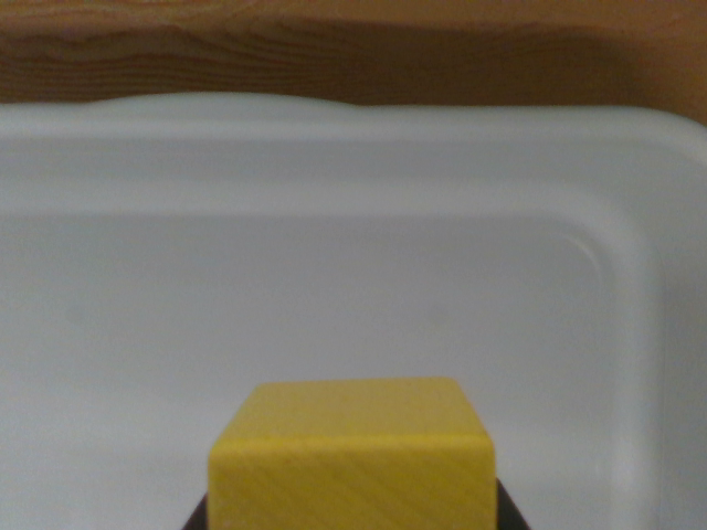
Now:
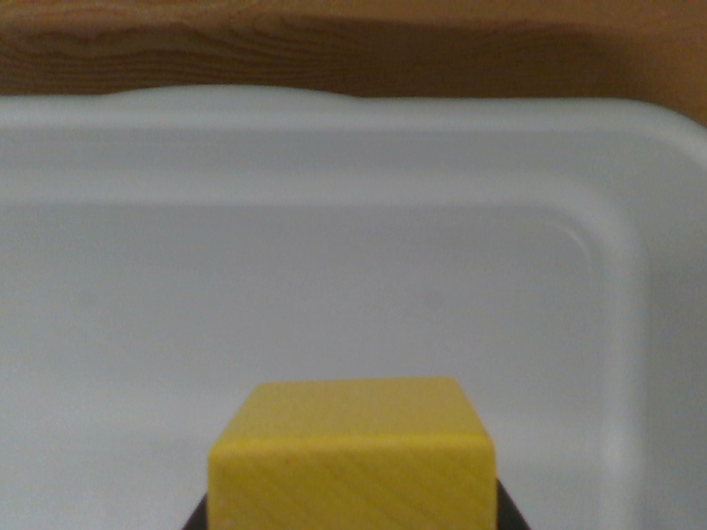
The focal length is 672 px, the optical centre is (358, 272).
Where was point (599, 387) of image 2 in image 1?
[609, 405]
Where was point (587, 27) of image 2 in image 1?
[597, 30]
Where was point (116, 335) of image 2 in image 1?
[106, 351]
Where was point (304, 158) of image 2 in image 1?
[302, 167]
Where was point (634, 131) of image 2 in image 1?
[650, 143]
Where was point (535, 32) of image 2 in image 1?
[543, 35]
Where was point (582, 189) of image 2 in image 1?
[592, 199]
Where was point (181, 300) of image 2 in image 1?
[174, 315]
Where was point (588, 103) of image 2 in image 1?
[601, 113]
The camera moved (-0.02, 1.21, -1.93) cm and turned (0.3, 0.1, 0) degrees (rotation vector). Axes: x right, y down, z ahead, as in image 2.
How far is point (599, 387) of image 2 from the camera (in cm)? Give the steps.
Match in image 1: (609, 405)
Lens distortion: small
Without the rotation = (609, 405) rotated by (-0.3, -0.1, 0) degrees = (608, 409)
Disparity in y = 409 - 387 = 22 px
Pixels from centre = 409 - 272 = 137 px
Depth = (focal length · move down - pixels from centre · move ahead) / disparity = (672 · 1.21 - 137 · (-1.93)) / 22 = (813.12 - (-264.41)) / 22 = 1077.53 / 22 = 49.0 cm
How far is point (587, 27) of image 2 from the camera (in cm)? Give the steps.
Match in image 1: (597, 30)
Lens distortion: small
Without the rotation = (597, 30) rotated by (-0.3, -0.1, 0) degrees = (595, 34)
Disparity in x = 595 - 587 = 8 px, too small to triangulate
Depth ≈ 47.9 cm
